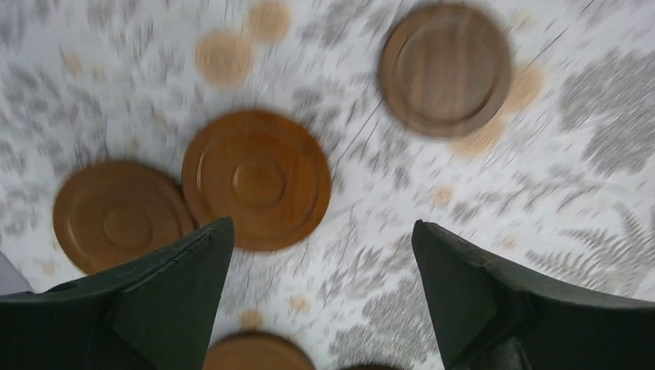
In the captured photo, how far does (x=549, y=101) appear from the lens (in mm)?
236

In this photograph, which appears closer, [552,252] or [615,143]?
[615,143]

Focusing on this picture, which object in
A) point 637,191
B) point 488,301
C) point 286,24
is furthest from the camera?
point 637,191

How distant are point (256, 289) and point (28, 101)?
21.9cm

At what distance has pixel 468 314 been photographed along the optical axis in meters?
0.09

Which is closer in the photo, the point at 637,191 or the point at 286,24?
the point at 286,24

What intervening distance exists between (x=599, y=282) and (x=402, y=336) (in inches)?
6.45

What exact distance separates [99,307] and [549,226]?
29.0 cm

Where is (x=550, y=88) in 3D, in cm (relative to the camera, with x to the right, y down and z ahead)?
(15.4, -6.7, 23.3)

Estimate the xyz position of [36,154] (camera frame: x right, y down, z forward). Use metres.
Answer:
(-0.220, -0.023, 0.257)

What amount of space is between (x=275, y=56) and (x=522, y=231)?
226mm

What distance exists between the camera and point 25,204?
268 mm

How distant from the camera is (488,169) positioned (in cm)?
25.0

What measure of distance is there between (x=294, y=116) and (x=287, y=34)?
0.180ft

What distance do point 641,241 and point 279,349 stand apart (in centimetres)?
30.0

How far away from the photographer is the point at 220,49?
23.3 cm

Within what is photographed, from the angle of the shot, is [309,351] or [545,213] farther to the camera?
[309,351]

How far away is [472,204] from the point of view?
10.11 inches

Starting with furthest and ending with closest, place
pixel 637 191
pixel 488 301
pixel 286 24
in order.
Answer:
pixel 637 191 → pixel 286 24 → pixel 488 301

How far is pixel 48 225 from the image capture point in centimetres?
27.2

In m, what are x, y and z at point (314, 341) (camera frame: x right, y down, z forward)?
(-0.011, 0.135, 0.293)

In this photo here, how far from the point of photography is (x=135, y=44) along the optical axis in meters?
0.23

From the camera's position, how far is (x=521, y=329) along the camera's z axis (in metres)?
0.07
